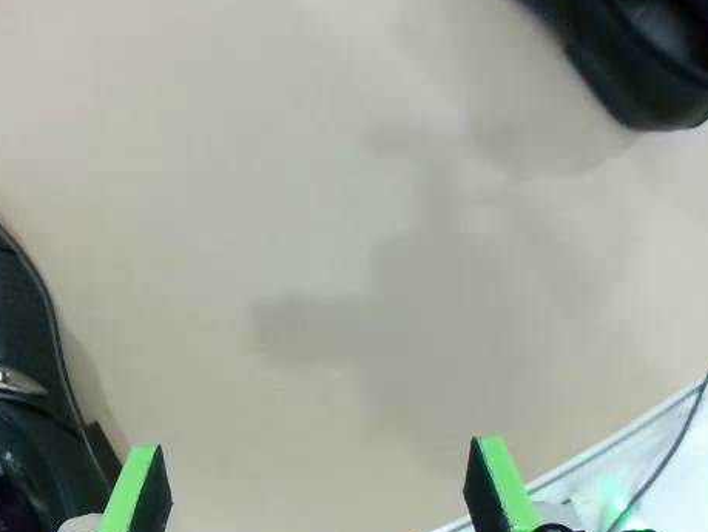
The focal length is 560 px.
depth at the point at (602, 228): 315 mm
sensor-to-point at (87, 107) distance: 303 mm
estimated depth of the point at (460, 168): 311 mm
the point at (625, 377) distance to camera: 323 mm
